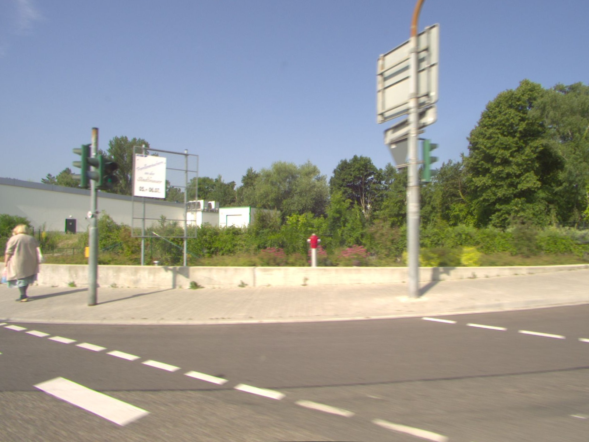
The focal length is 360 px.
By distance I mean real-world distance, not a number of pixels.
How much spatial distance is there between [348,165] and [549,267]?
49.8m

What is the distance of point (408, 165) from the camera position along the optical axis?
748cm

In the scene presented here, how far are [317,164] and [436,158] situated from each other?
62.0 metres

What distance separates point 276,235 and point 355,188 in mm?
38026

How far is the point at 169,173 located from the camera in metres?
11.4

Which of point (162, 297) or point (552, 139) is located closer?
point (162, 297)

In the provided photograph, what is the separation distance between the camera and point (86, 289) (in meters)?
9.26

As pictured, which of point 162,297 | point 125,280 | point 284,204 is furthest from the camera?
point 284,204

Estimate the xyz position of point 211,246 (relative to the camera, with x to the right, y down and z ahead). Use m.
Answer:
(-6.31, 1.88, 28.15)

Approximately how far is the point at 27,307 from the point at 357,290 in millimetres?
6747

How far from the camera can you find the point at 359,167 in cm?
5503

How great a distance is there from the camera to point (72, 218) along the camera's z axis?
53633 mm

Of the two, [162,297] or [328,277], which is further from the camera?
[328,277]

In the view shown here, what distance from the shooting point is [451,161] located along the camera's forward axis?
50128mm

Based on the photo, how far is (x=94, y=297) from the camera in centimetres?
758

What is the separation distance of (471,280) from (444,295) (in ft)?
6.79

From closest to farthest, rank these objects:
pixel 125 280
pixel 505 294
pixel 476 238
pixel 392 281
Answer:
1. pixel 505 294
2. pixel 392 281
3. pixel 125 280
4. pixel 476 238

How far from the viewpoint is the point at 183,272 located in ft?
30.4

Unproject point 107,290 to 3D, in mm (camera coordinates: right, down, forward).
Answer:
(-4561, 1632, 9124)

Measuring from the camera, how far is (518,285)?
773 centimetres

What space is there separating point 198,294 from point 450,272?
20.2ft

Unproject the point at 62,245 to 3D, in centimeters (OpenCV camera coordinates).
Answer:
(-2240, 229, 3644)

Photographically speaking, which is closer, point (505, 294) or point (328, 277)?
point (505, 294)
